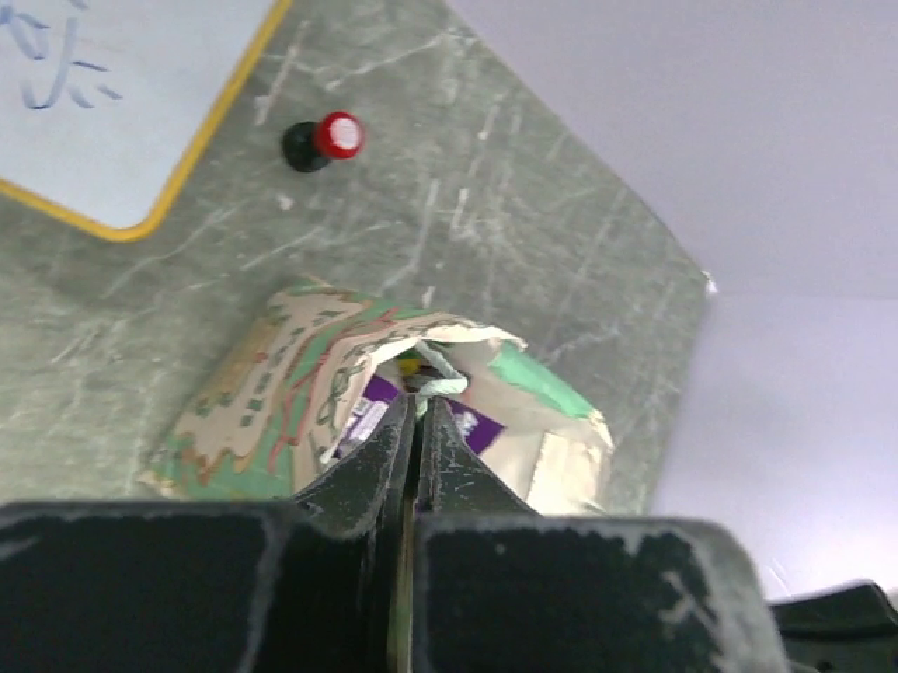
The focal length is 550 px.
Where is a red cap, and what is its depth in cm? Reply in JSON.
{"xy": [338, 132], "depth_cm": 41.5}
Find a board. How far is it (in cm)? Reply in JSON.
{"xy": [119, 87], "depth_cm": 28.8}
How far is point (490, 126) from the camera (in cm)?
61.7
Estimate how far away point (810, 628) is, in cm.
28.3
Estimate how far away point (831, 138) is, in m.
0.579
